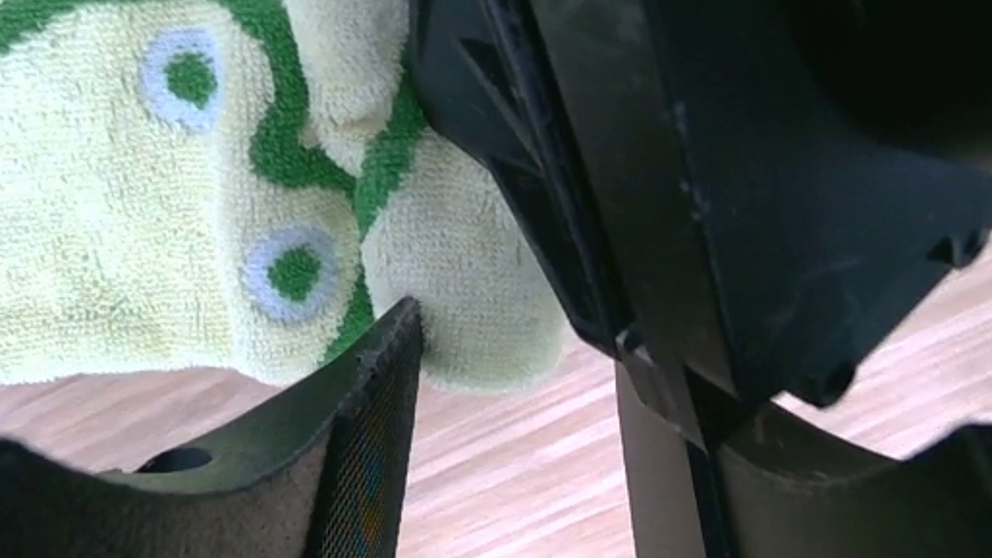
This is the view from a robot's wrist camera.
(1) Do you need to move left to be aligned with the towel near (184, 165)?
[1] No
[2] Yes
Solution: 2
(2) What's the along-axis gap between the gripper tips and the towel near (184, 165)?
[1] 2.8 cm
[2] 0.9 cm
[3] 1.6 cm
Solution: 1
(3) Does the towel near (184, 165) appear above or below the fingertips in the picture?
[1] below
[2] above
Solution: 2
